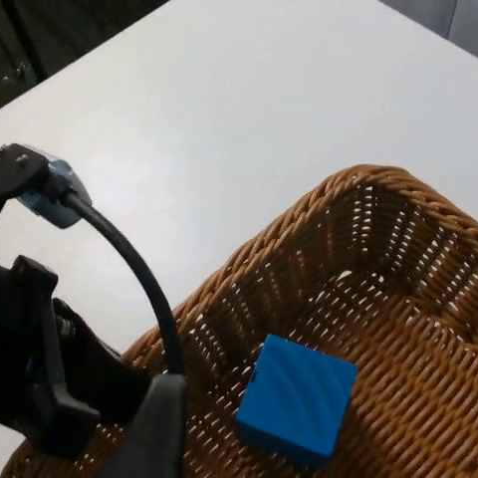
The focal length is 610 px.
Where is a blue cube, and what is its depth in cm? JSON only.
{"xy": [296, 398], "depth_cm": 32.8}
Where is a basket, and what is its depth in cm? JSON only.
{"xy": [373, 273], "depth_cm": 45.2}
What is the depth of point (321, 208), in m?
0.373
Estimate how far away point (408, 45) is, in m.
0.627
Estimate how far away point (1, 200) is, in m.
0.260
